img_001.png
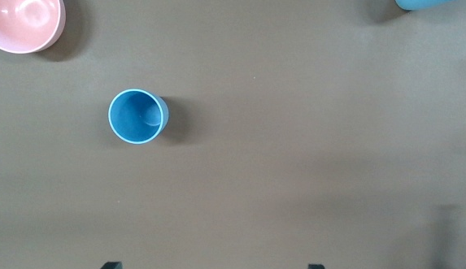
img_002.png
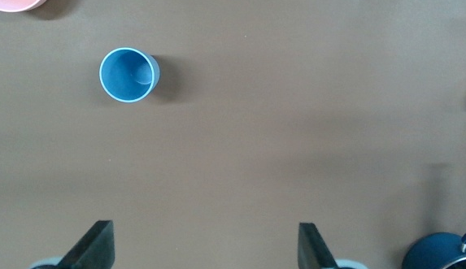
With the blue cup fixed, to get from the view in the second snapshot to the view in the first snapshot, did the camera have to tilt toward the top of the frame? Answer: yes
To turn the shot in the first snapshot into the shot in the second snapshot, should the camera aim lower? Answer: yes
